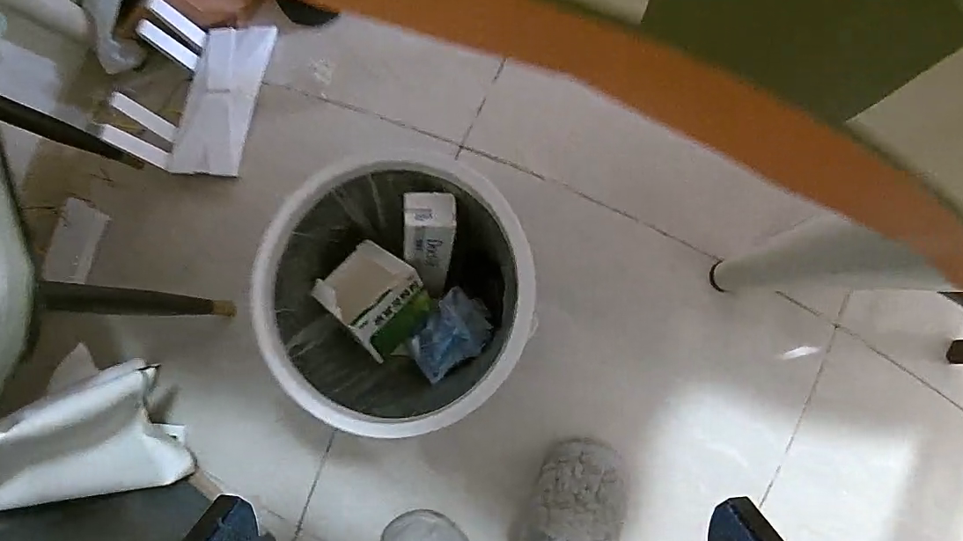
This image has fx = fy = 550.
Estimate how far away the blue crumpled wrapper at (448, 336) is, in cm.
58.1
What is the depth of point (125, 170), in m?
0.765
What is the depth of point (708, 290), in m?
0.678
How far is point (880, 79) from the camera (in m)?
0.108
